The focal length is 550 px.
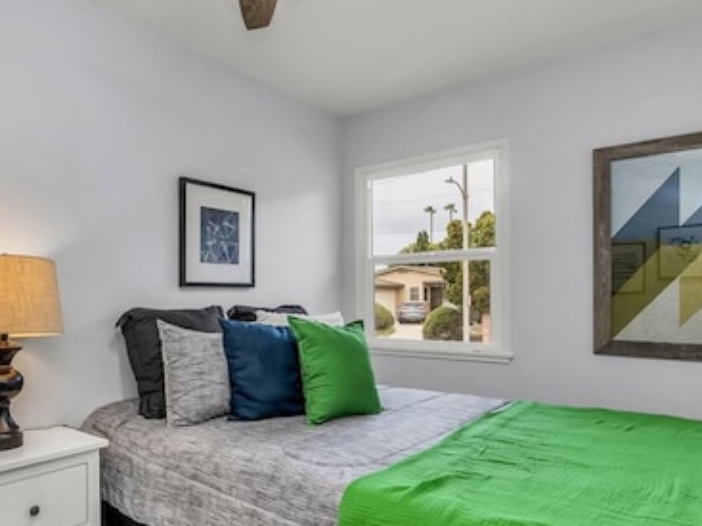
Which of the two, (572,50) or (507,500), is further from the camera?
(572,50)

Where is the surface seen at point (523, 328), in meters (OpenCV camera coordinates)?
(0.95, 0.39, 3.38)

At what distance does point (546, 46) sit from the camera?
10.4 ft

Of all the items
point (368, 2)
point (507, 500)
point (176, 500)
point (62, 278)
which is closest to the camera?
point (507, 500)

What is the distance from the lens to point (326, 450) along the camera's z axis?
69.4 inches

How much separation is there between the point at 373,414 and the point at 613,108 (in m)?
2.09

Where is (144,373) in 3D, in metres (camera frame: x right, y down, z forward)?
(-0.88, 0.47, 2.18)

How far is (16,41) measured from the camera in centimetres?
201

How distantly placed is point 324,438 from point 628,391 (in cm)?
191

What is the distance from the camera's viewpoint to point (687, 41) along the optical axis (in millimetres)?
3057

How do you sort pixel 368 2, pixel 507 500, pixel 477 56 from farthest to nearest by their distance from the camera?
pixel 477 56 → pixel 368 2 → pixel 507 500

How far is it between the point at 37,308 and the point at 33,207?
1.91 ft

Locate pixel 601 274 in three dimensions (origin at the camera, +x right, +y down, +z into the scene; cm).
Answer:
(126, 8, 316)

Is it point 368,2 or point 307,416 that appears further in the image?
point 368,2

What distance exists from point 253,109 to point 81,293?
1603mm

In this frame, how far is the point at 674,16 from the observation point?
298 cm

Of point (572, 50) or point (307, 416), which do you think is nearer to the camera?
point (307, 416)

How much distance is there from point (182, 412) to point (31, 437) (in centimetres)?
57

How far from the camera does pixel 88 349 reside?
2.19 meters

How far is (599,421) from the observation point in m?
2.36

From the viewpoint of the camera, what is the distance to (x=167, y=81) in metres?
2.69

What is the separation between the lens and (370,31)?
2840 millimetres

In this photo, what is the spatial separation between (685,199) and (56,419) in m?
3.08
